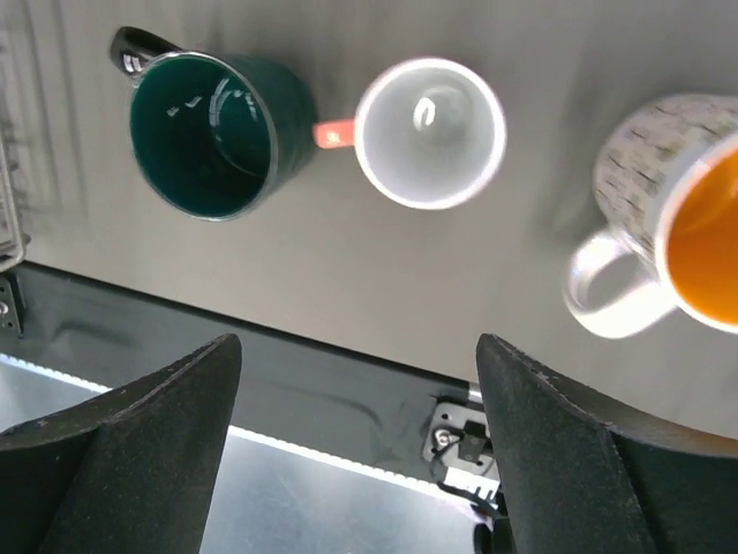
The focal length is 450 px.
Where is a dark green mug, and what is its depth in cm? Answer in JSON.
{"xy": [221, 126], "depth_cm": 30.8}
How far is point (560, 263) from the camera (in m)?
0.31
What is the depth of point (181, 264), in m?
0.38
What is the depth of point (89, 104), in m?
0.34
